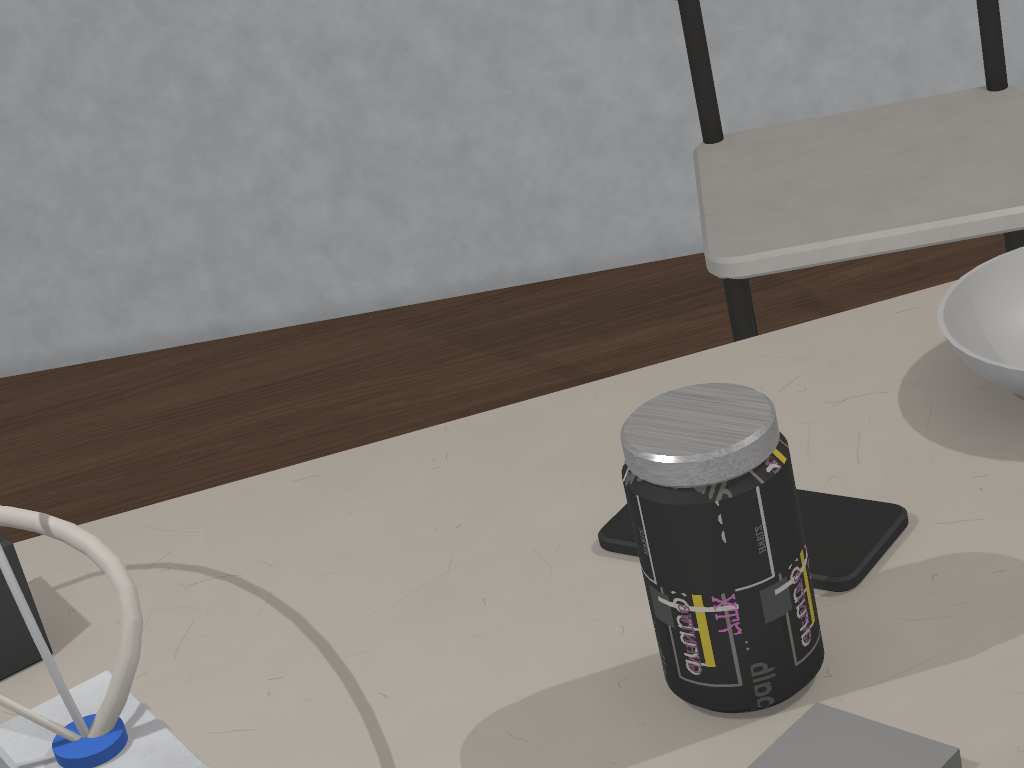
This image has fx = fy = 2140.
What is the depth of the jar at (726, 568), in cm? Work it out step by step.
True size ≈ 14.0 cm
Edges: (690, 386), (754, 710)
Size in pixels = sqrt((754 - 690)^2 + (710 - 386)^2) = 330 px
Depth = focal length * true size / size in pixels = 2140 * 14.0 / 330 = 90.8 cm
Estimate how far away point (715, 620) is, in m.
0.891
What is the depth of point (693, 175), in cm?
363.8
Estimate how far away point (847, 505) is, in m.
1.034
